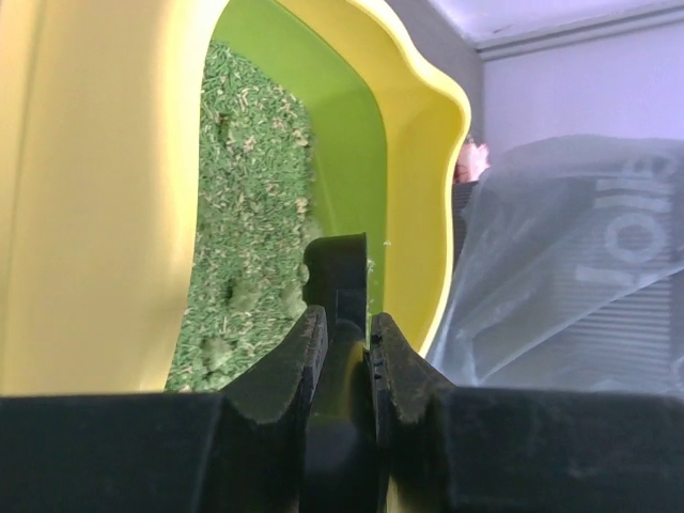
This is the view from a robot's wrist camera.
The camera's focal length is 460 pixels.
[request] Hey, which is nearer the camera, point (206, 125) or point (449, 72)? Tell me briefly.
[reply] Going with point (206, 125).
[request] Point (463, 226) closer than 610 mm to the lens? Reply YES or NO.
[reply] YES
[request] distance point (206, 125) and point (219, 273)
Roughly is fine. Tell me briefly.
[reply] Close to 95 mm.
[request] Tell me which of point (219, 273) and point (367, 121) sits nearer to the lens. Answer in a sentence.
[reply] Point (219, 273) is nearer.
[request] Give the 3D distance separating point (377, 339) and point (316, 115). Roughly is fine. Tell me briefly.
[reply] Looks like 303 mm.
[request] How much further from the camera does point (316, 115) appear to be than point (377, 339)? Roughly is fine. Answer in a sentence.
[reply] Point (316, 115) is farther by 270 mm.
